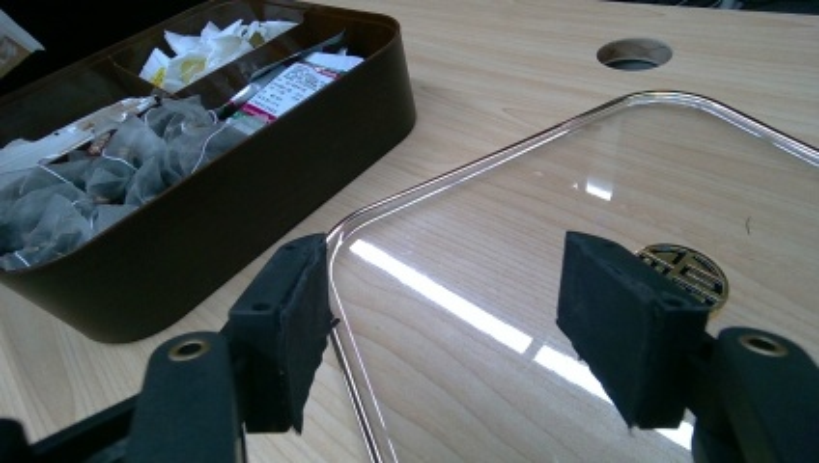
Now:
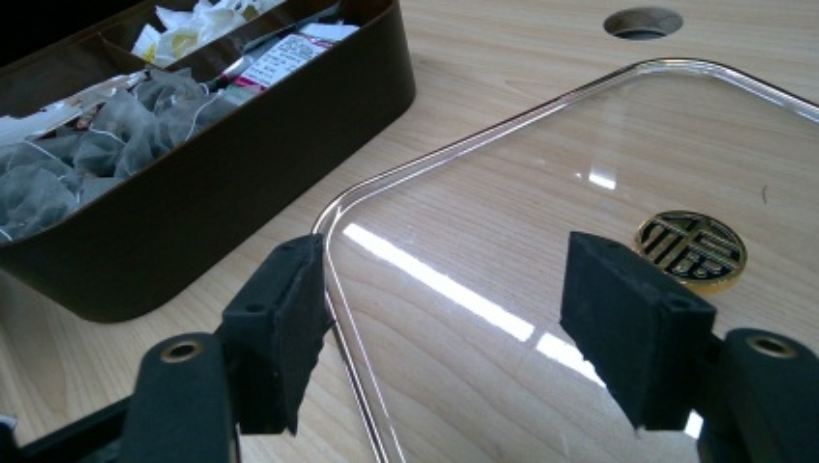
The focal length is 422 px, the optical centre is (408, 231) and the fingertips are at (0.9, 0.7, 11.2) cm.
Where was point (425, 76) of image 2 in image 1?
[425, 102]
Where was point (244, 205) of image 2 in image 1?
[250, 229]
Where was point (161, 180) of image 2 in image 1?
[173, 206]
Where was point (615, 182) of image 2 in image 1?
[607, 211]
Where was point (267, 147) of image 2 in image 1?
[274, 174]
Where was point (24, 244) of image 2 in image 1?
[41, 269]
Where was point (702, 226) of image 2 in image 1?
[687, 259]
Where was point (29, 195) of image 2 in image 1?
[44, 220]
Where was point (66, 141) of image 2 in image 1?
[79, 166]
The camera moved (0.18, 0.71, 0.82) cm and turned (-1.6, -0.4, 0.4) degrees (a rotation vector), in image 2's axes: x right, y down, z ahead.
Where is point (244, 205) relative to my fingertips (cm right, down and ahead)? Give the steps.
Match in image 1: (250, 229)
Lens distortion: small, but the parallax is too slight for a reliable depth
Depth by eye ≈ 21.8 cm
Right of the camera = (x - centre x) × depth / focal length = (244 - 408) × 21.8 / 422 = -8.5 cm
Down from the camera = (y - centre y) × depth / focal length = (205 - 231) × 21.8 / 422 = -1.3 cm
Offset = (right, down, depth) - fingertips = (-8.5, -1.3, 21.8) - (0.9, 0.7, 11.2) = (-9.4, -2.0, 10.6) cm
Between the fingers? no
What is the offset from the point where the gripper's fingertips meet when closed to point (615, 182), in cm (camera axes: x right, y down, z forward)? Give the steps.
Match in image 1: (607, 211)
Lens distortion: small
Without the rotation = (607, 211) rotated by (1.6, 0.4, -0.4) degrees = (611, 198)
Parallax in y = 198 - 182 = 16 px
Pixels from centre = 198 - 231 = -33 px
Depth = (focal length × move down - pixels from centre × move ahead) / parallax = (422 × 0.71 - (-33) × 0.82) / 16 = (299.62 - (-27.06)) / 16 = 326.68 / 16 = 20.4 cm
Right of the camera = (x - centre x) × depth / focal length = (615 - 408) × 20.4 / 422 = 10.0 cm
Down from the camera = (y - centre y) × depth / focal length = (182 - 231) × 20.4 / 422 = -2.4 cm
Offset = (right, down, depth) - fingertips = (10.0, -2.4, 20.4) - (0.9, 0.7, 11.2) = (9.1, -3.1, 9.2) cm
Between the fingers? no
